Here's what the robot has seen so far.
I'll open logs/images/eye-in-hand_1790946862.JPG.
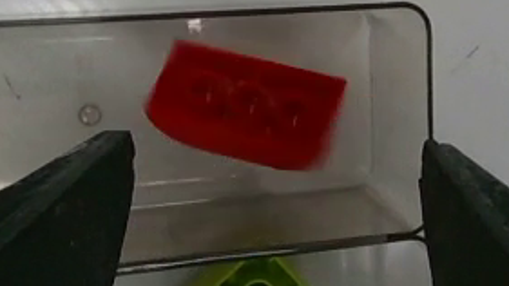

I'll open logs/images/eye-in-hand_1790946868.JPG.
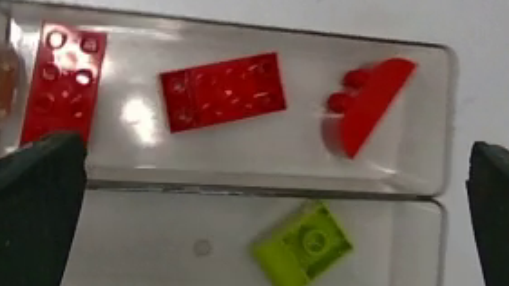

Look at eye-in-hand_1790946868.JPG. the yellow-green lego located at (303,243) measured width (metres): 0.049
